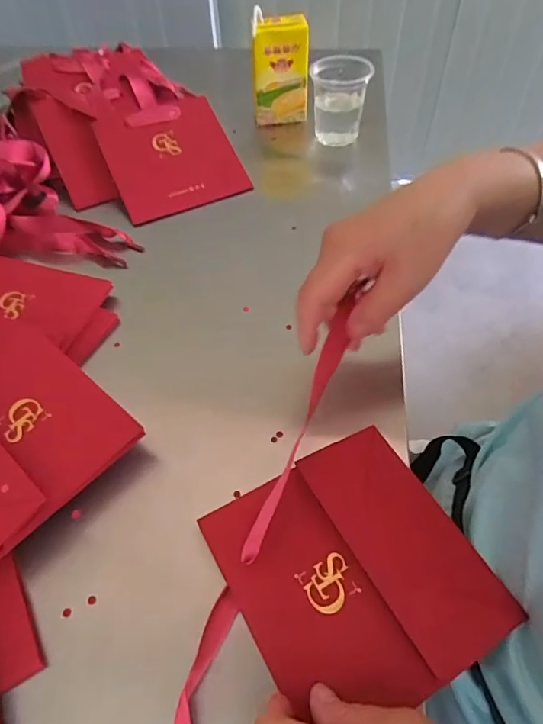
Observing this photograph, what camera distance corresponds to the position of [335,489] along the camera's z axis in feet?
0.996

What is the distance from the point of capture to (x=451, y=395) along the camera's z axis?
134.4 centimetres

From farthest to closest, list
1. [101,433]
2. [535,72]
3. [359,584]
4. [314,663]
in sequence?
[535,72]
[101,433]
[359,584]
[314,663]

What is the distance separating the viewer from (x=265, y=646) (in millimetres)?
257

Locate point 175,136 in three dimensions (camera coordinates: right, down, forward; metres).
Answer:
(-0.110, -0.256, 0.534)

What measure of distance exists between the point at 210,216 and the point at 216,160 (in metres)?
0.069

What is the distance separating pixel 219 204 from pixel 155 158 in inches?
3.76

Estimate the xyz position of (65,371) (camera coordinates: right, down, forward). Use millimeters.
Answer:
(-153, 7, 345)

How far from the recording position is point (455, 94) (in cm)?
44.4

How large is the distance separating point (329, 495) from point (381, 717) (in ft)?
0.387

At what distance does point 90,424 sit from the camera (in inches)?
12.50

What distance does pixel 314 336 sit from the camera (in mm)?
314

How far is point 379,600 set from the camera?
0.270m

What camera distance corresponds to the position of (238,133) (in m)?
0.623

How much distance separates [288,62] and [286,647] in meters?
0.600

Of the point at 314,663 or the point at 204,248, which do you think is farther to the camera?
the point at 204,248

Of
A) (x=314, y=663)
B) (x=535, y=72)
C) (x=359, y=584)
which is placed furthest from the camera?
(x=535, y=72)

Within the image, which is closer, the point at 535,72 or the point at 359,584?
the point at 359,584

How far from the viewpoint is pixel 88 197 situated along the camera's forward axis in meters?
0.520

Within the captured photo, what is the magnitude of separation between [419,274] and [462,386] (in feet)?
3.804

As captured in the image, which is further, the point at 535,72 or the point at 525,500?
the point at 535,72

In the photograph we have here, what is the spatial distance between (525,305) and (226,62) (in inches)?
38.51

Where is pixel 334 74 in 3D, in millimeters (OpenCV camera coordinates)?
(75, -345, 570)
